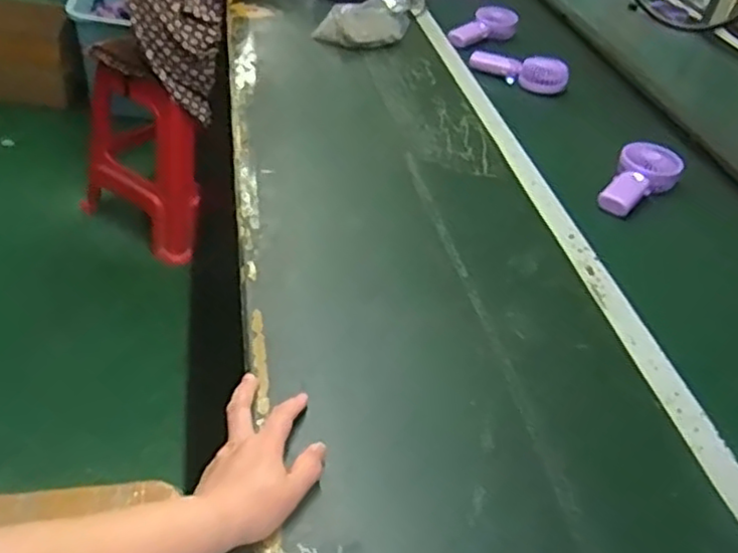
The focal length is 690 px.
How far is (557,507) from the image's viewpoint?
55.7cm

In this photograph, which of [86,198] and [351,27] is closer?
[351,27]

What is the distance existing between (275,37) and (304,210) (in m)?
0.579

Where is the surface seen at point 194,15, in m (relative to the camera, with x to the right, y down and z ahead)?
(-0.371, -0.555, 1.470)

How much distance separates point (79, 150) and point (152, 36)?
808 millimetres

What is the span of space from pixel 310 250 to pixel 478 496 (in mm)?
349

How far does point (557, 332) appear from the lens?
2.384ft

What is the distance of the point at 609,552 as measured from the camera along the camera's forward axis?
20.91 inches

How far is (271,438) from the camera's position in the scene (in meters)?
0.551

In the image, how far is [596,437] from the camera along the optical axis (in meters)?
0.618

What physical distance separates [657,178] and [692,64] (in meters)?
0.777

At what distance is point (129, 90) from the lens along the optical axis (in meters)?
1.634

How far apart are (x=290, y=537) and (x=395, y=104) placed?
2.546ft

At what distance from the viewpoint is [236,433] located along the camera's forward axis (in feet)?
1.826

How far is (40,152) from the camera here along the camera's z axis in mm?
2079

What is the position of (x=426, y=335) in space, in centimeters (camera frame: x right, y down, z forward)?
(5.9, 6.0, 70.0)

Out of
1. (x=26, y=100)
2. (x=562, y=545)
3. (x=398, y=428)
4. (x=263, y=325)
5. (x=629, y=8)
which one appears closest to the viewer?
(x=562, y=545)

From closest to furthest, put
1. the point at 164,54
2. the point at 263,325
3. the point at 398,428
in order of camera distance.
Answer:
the point at 398,428
the point at 263,325
the point at 164,54

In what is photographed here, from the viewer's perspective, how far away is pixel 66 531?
39.6 centimetres

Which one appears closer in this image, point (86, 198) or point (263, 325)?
point (263, 325)

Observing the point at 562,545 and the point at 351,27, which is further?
the point at 351,27

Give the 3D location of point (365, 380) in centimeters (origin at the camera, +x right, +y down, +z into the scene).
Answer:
(-0.3, 9.8, 64.8)

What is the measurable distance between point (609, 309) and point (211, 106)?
3.736ft
